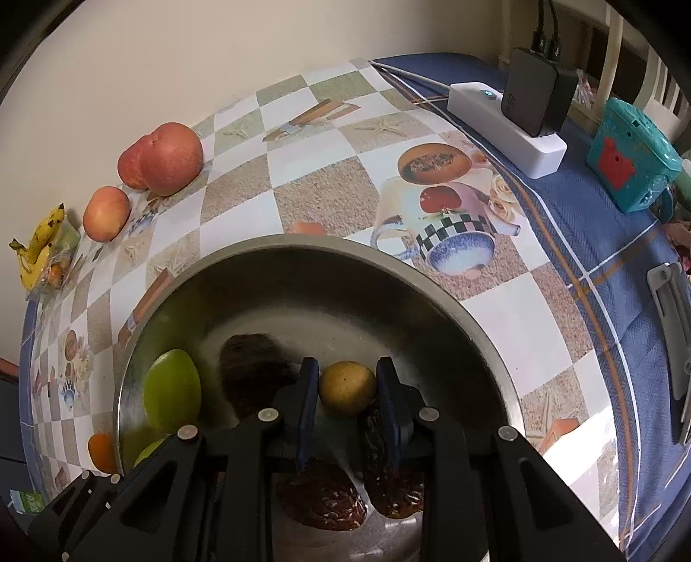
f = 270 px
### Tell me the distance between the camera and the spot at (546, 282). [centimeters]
12.4 centimeters

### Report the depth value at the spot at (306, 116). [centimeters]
23.2 centimeters

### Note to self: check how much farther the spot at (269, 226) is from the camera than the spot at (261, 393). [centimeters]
5.3 centimeters

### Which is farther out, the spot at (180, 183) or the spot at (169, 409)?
The spot at (180, 183)

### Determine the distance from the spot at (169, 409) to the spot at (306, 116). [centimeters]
28.4 centimeters

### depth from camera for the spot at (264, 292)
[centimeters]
14.5 centimeters

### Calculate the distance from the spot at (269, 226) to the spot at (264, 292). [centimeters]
5.1 centimeters

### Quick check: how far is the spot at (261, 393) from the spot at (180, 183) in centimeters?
23.0 centimeters

